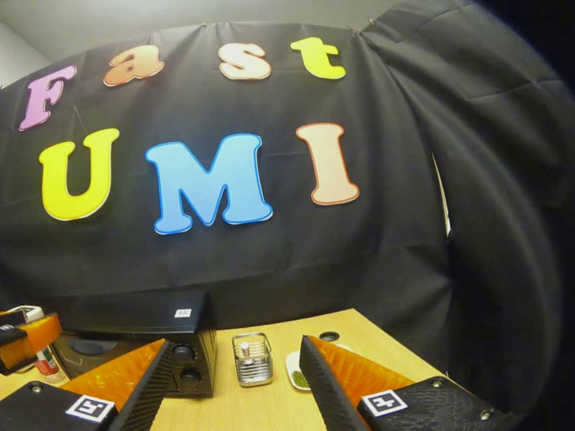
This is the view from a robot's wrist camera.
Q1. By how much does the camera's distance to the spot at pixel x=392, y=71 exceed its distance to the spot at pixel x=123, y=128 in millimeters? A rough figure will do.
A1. Roughly 217 millimeters farther from the camera.

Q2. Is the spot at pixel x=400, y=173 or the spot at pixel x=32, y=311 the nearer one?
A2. The closer one is the spot at pixel x=32, y=311.

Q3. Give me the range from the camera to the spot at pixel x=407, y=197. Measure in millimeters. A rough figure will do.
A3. About 810 millimeters.

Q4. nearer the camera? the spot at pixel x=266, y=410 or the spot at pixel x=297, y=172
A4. The spot at pixel x=266, y=410 is nearer the lens.

